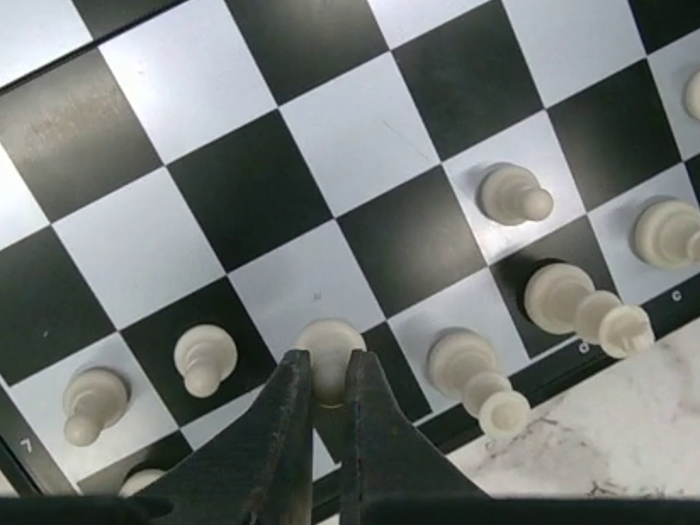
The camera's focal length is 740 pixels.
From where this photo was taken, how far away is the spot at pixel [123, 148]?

18.2 centimetres.

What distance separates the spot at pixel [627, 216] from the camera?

20.5 centimetres.

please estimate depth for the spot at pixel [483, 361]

19.5 centimetres.

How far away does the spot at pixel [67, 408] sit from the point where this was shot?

18.9 centimetres.

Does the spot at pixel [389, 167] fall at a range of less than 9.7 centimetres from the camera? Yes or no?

No.

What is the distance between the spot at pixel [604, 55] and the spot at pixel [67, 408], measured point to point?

16.8 centimetres.

